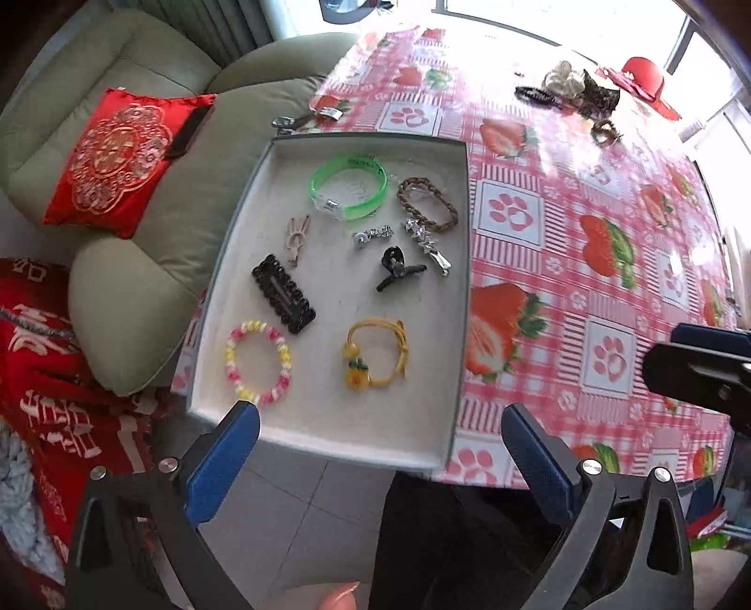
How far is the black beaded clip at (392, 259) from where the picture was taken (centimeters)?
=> The depth is 24.6 cm.
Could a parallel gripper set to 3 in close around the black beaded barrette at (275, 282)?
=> Yes.
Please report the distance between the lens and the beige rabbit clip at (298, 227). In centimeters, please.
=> Somewhere near 26.8 cm.
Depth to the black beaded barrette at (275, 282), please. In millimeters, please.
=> About 250 mm.
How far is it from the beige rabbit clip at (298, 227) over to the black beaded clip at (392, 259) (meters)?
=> About 0.101 m apart.
